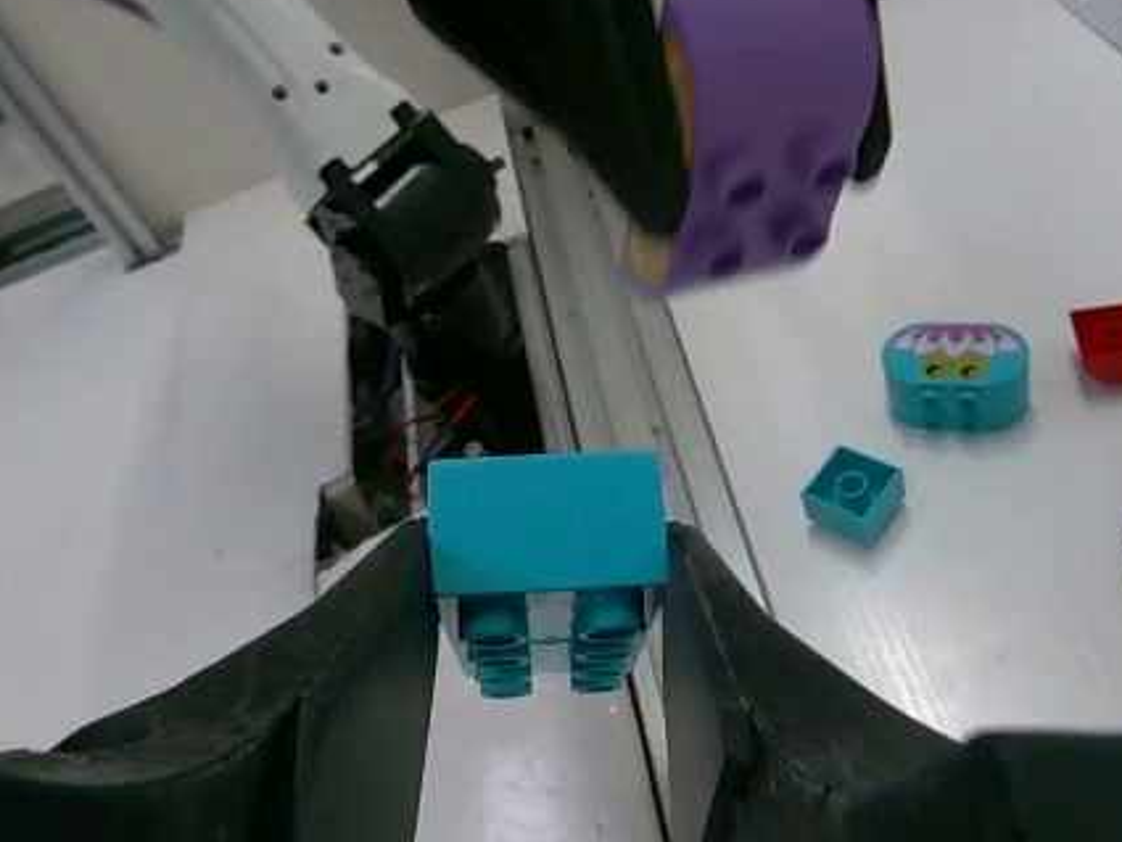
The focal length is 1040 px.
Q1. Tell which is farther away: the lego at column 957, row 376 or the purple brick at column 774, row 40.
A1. the lego

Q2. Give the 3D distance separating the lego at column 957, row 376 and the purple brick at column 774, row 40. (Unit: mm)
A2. 322 mm

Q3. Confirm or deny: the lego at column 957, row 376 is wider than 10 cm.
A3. no

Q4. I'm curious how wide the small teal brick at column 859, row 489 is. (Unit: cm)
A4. 3.6 cm

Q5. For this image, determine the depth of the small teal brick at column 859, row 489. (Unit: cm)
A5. 44.9 cm

